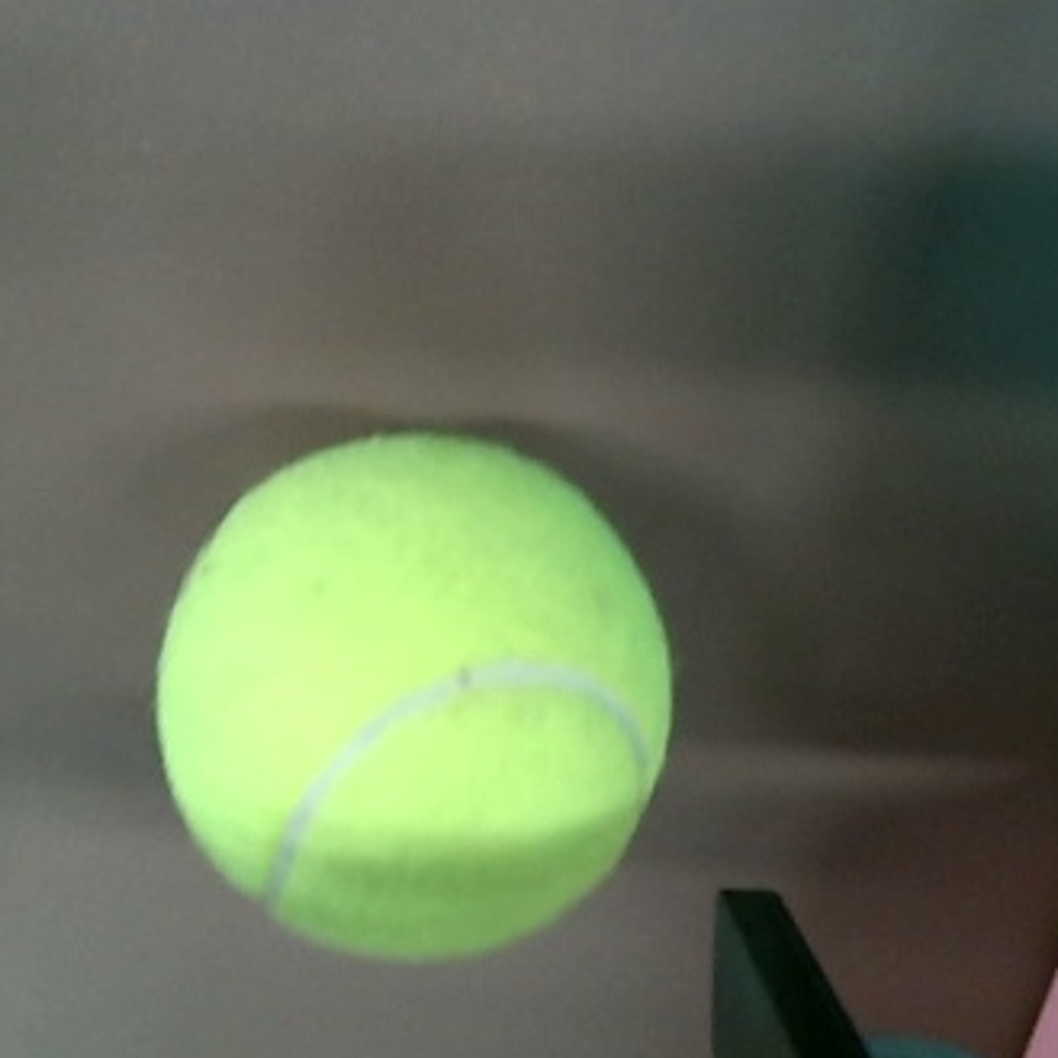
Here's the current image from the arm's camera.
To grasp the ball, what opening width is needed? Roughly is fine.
7 centimetres
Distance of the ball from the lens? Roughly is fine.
The ball sits about 14 centimetres away.
